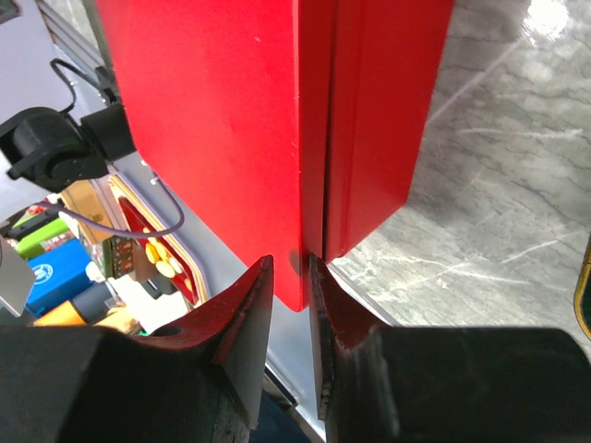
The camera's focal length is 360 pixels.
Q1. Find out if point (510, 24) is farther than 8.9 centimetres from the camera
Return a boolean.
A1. true

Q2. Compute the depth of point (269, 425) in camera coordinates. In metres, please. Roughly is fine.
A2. It's 0.95 metres away.

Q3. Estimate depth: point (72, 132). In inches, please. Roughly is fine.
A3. It's about 16 inches away.

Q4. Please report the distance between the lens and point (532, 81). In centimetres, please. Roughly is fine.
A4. Approximately 13 centimetres.

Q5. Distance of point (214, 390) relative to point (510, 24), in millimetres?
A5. About 147 millimetres, straight-line.

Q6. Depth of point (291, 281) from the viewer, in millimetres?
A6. Point (291, 281) sits about 162 millimetres away.

